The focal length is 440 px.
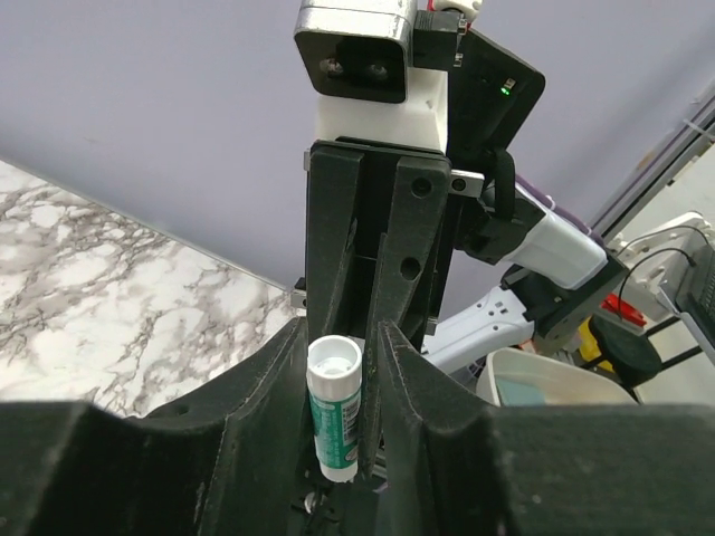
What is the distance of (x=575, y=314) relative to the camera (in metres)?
0.487

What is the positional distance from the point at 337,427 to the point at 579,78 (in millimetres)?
592

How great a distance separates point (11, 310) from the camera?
1.737 feet

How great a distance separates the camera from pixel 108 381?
52.1cm

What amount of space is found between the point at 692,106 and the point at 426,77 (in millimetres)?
568

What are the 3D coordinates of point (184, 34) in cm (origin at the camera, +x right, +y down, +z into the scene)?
(-24.5, -33.5, 60.5)

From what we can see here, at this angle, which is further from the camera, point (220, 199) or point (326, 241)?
point (220, 199)

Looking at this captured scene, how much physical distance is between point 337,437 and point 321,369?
0.031m

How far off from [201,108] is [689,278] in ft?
2.348

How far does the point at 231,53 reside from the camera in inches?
24.08

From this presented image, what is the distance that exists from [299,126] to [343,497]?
51.8 cm

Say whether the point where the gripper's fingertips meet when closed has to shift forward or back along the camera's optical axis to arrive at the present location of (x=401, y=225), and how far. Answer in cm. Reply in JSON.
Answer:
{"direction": "forward", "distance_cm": 2.4}

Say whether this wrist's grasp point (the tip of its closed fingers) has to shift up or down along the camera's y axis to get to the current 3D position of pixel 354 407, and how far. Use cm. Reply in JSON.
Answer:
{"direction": "down", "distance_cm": 2.9}

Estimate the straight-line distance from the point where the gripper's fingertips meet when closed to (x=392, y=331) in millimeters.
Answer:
28

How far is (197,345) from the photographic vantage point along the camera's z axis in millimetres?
613

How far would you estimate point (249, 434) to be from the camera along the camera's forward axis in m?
0.067

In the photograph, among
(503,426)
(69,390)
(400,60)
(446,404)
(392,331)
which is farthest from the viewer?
(69,390)

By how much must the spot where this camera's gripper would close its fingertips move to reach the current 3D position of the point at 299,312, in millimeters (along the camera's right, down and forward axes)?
(-98, 48, 603)

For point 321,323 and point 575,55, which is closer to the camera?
point 321,323

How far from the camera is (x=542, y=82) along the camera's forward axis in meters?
0.239

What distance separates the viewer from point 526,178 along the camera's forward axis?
2.140ft

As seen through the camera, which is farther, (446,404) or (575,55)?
(575,55)

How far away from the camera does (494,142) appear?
0.265 metres

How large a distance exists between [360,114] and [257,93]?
1.682 ft

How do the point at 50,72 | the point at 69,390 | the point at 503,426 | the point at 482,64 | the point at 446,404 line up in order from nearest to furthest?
1. the point at 503,426
2. the point at 446,404
3. the point at 482,64
4. the point at 69,390
5. the point at 50,72

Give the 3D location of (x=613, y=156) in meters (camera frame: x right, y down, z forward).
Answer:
(0.360, -0.166, 0.616)

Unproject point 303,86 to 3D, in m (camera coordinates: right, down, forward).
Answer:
(-0.082, -0.268, 0.624)
